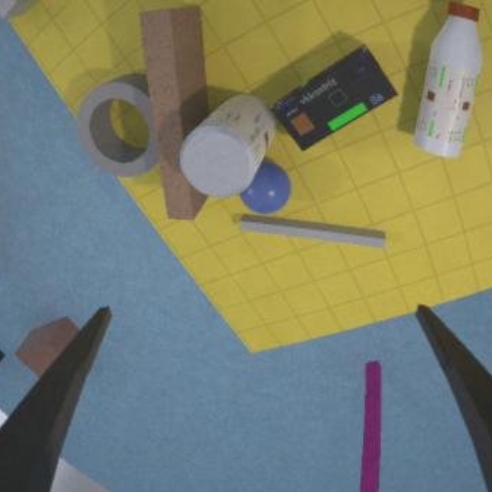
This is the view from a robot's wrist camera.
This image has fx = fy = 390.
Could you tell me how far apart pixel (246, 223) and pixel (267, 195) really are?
8 cm

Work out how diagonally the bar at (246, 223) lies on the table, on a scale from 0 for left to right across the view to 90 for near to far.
0°

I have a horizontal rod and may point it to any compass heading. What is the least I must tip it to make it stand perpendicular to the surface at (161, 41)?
90°

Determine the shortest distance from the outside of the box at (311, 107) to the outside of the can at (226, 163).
1 cm

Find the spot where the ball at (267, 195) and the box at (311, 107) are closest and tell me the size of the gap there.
4 cm

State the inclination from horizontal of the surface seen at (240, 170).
1°

